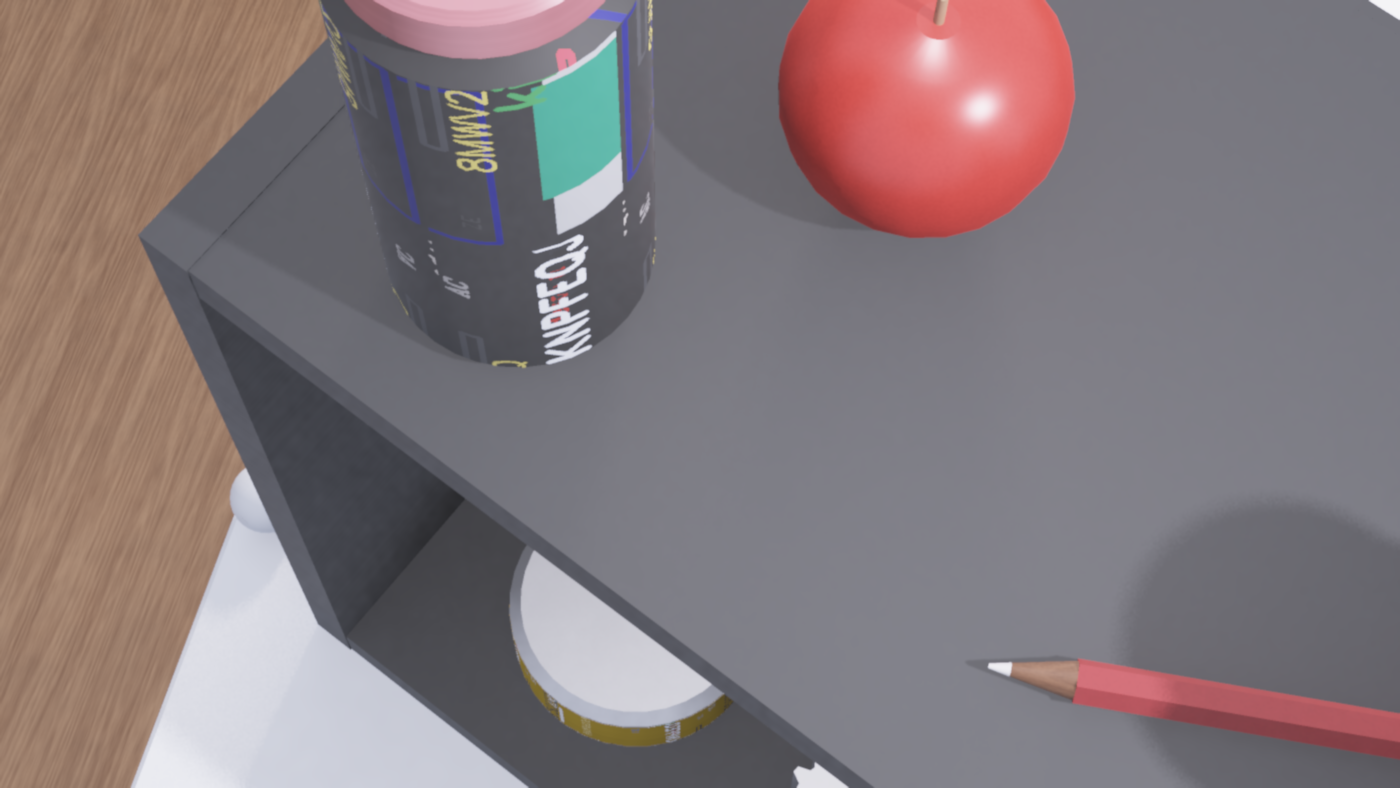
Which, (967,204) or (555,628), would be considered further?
(555,628)

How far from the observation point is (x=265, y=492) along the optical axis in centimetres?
73.1

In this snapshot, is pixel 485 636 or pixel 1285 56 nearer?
pixel 1285 56

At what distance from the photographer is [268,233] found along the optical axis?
577 mm

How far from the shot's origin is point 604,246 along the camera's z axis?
51.8 cm

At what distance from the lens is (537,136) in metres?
0.460

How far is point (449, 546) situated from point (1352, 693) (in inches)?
15.67

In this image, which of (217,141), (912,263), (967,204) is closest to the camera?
(967,204)

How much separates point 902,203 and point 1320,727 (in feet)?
0.472

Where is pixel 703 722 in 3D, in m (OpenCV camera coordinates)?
(0.001, 0.110, 0.827)

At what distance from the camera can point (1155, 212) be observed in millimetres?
581

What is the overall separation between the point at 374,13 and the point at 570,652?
0.411m

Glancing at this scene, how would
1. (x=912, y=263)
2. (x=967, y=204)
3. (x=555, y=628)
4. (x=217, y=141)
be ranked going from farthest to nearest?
1. (x=217, y=141)
2. (x=555, y=628)
3. (x=912, y=263)
4. (x=967, y=204)

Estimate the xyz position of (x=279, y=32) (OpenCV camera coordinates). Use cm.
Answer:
(-33.0, -28.4, 193.0)

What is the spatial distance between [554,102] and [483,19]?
3.1 centimetres

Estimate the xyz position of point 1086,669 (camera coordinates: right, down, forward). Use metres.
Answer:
(0.083, 0.059, 0.529)

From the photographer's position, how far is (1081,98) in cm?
59.3

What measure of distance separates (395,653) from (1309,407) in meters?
0.385

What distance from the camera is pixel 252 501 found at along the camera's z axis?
85.9 cm

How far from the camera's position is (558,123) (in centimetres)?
45.8

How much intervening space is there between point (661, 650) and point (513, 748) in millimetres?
66

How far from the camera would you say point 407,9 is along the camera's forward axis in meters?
0.424
